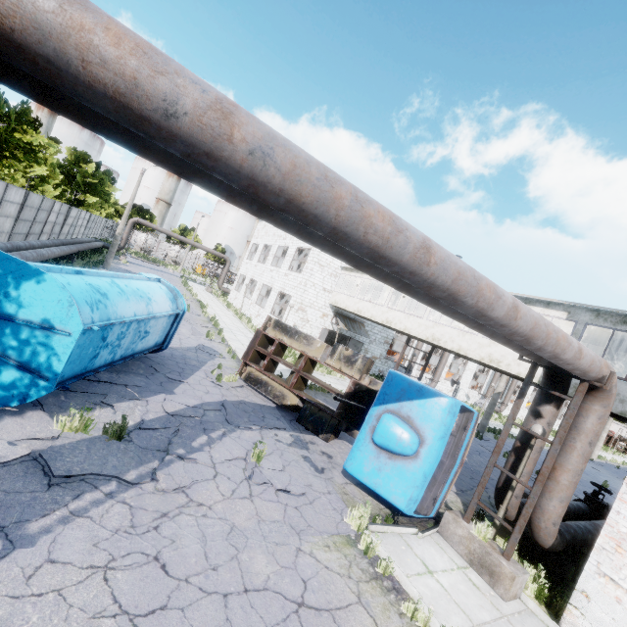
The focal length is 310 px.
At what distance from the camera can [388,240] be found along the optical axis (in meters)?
3.27

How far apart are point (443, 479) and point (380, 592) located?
10.8 feet

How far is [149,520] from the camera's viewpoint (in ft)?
16.1

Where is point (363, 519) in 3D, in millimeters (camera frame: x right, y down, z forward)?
(1069, 4371, 6645)

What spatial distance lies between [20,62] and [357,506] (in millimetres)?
8378

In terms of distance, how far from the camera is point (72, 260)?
74.8 ft

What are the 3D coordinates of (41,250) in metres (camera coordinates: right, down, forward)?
(-13.72, -3.19, 15.82)

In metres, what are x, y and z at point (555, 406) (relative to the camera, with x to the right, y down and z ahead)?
(5.95, 2.27, 7.70)

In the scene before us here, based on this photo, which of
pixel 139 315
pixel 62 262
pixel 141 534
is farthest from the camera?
pixel 62 262

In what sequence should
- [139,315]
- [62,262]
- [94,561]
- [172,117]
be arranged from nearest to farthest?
[172,117]
[94,561]
[139,315]
[62,262]

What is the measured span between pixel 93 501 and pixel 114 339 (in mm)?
3826

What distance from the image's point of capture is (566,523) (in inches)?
326

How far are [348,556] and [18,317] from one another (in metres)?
7.50

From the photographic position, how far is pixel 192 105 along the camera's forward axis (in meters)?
2.23

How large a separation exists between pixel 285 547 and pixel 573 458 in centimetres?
657

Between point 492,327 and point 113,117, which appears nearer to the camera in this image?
point 113,117

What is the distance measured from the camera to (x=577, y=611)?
6031mm

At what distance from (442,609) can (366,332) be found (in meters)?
20.6

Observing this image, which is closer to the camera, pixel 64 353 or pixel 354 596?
pixel 354 596

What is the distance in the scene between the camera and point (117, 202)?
2813 inches

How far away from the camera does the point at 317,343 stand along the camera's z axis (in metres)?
11.8

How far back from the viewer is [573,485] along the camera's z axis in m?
7.02

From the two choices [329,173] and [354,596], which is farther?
[354,596]
